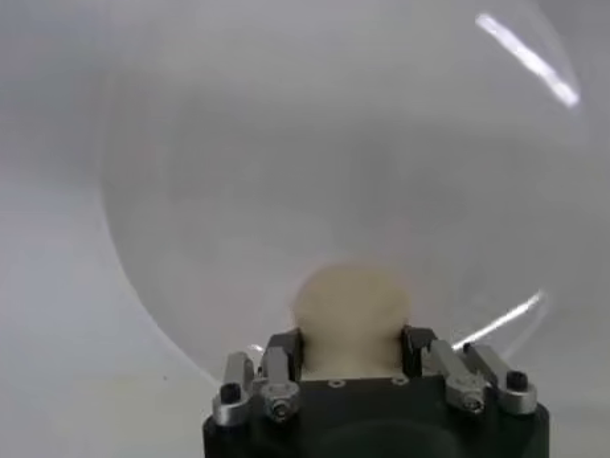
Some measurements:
point (188, 223) depth estimate ... 289 mm.
distance from camera to point (275, 273) ... 292 mm.
sensor-to-plate seen at (222, 160) distance ... 290 mm.
3D dist the plate seen at (222, 160) to point (52, 289) ... 137 mm.
